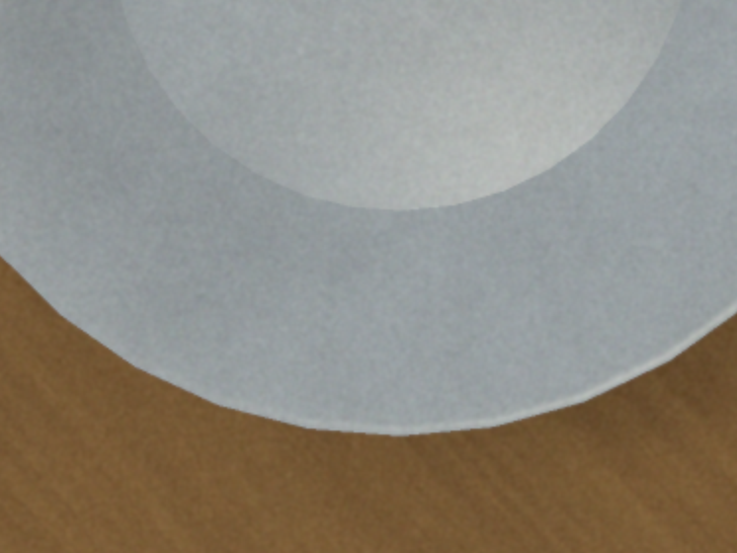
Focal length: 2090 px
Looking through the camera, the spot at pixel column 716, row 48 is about 49 cm away.
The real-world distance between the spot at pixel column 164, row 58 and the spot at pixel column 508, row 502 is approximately 14 cm.
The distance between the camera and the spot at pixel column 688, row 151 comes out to 49 cm.
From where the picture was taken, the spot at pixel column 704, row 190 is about 49 cm away.
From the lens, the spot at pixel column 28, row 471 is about 52 cm away.
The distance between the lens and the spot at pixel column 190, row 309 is 50 cm.
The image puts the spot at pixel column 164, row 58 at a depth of 51 cm.
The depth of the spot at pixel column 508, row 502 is 51 cm.
